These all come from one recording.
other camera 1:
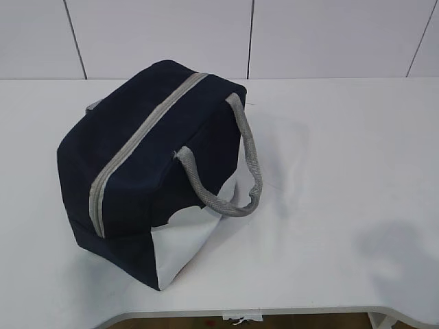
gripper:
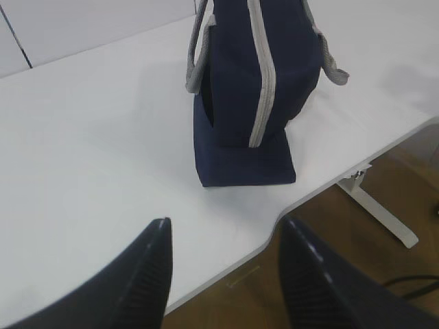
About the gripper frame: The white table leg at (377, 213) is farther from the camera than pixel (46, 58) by 588 mm.
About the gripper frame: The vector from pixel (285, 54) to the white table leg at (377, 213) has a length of 1070 mm.
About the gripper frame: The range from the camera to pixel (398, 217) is 1239 mm.
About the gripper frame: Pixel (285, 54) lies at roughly 333 mm from the camera.
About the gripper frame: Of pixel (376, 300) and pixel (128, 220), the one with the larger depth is pixel (128, 220).
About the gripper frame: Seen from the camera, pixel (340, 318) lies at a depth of 65 mm.
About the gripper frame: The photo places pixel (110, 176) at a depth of 460 mm.
